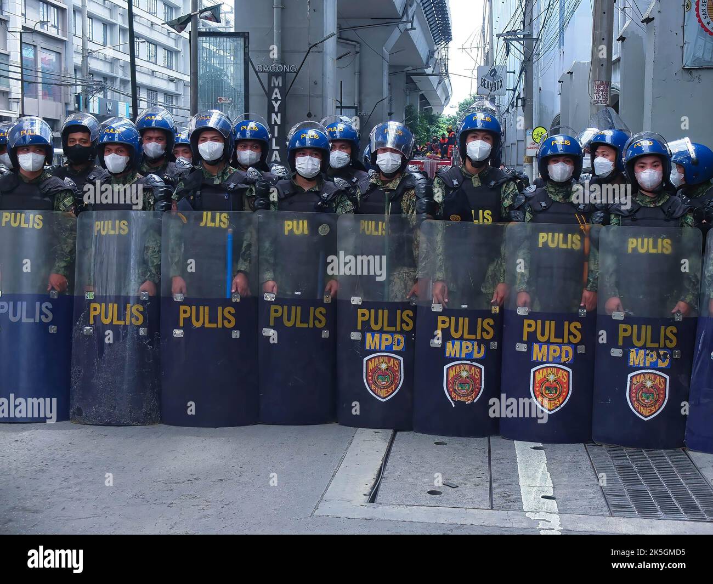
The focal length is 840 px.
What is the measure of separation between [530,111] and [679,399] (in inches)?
937

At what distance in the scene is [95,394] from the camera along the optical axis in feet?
22.3

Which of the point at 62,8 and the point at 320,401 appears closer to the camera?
the point at 320,401

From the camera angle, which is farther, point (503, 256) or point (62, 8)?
point (62, 8)

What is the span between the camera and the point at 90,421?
22.4 ft

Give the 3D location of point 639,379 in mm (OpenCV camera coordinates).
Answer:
(2075, 644, 6191)

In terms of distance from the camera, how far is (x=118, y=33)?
68312mm

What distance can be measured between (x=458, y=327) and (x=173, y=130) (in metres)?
4.16

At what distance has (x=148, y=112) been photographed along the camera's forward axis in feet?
29.2

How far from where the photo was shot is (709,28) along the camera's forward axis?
13.0 meters

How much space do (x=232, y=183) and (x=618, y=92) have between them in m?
16.6

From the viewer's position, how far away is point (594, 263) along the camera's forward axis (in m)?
6.34

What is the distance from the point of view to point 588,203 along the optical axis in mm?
6703

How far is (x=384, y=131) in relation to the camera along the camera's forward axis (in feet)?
23.6

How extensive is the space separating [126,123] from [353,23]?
108 ft

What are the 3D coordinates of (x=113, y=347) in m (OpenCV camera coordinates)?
(-1.95, 0.45, 6.76)

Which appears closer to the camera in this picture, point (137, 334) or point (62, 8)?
point (137, 334)

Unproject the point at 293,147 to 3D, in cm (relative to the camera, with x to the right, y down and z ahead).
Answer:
(-53, -122, 715)

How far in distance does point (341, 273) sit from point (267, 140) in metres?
2.24

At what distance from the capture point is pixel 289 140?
7.38 metres
